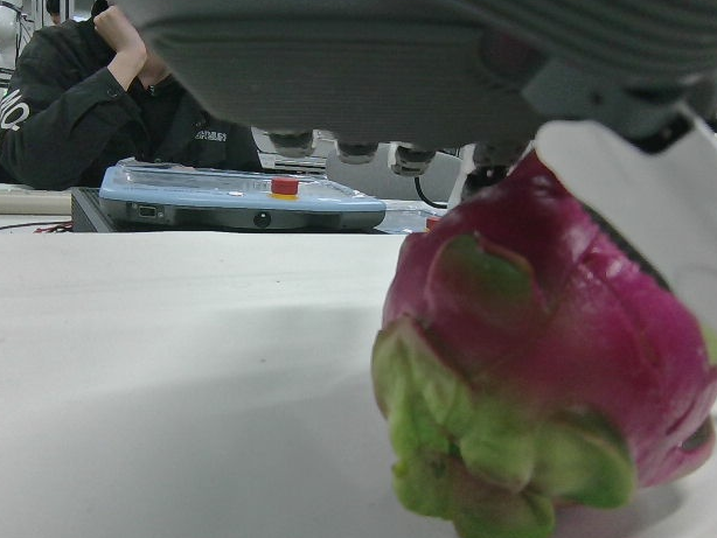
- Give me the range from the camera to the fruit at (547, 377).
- 4.9 inches.
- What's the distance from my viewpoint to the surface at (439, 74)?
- That's 3.3 inches.
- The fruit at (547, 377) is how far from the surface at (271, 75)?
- 3.5 inches or so.
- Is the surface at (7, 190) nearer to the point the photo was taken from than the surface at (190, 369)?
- No.
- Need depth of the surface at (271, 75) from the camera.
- The surface at (271, 75) sits about 3.4 inches away.
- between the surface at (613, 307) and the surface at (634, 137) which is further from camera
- The surface at (613, 307) is more distant.
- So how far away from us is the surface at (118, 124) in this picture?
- Around 37.3 inches.
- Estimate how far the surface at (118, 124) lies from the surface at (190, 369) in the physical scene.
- Around 33.6 inches.
